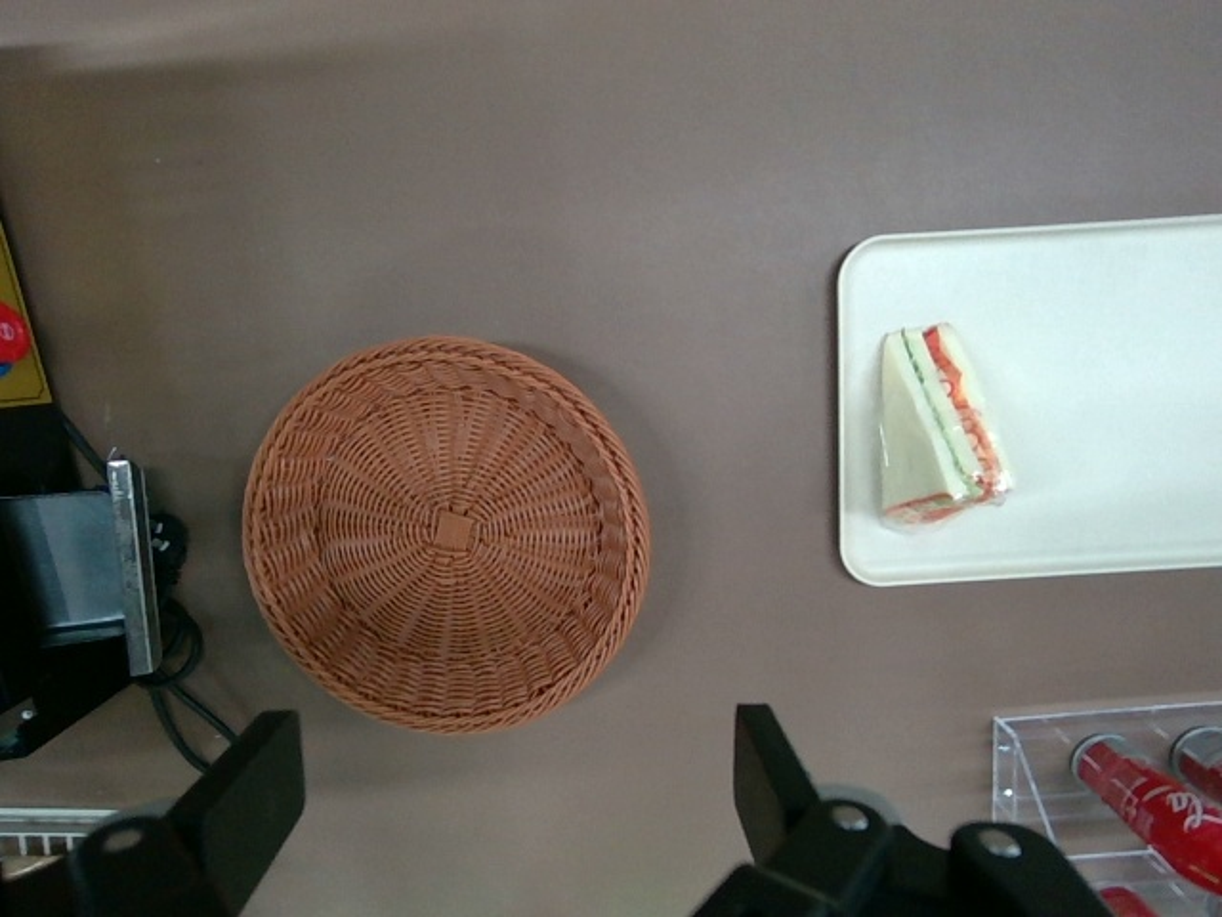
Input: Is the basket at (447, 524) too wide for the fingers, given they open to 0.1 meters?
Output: yep
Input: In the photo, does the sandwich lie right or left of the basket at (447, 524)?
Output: right
